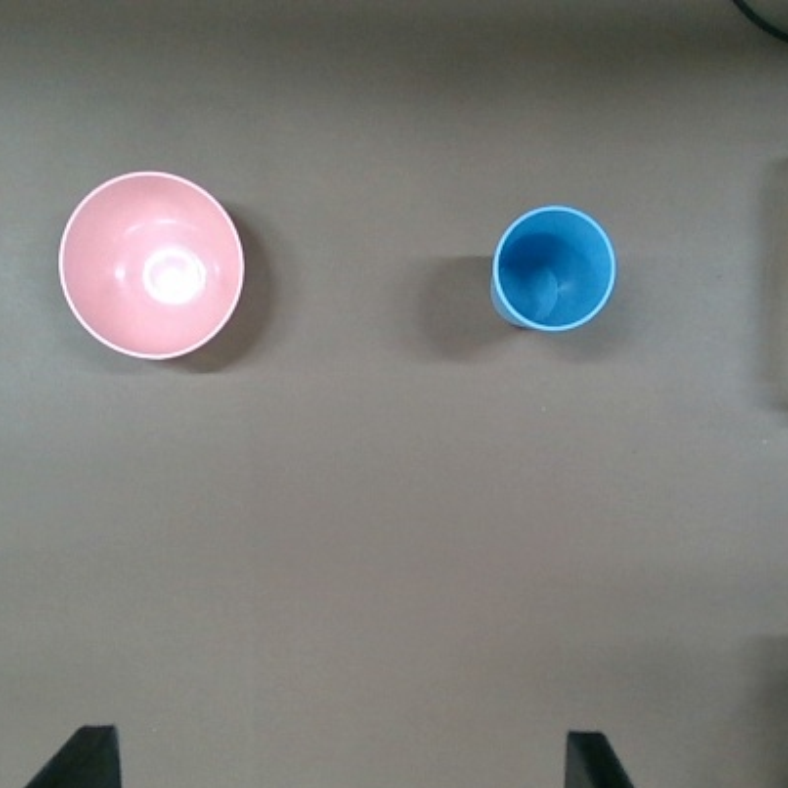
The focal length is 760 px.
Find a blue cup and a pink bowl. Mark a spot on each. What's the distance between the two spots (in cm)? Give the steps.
Blue cup: at (554, 272), depth ≈ 60.3 cm
Pink bowl: at (149, 245), depth ≈ 58.5 cm
Difference across the image ≈ 31.8 cm
Depth difference = 60.3 - 58.5 = 1.8 cm
Straight-line distance = sqrt(difference across the image^2 + depth difference^2) = sqrt(31.8^2 + 1.8^2) = 31.9 cm
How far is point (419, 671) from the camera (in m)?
0.64
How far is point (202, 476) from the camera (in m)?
0.62
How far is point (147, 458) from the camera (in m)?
0.62
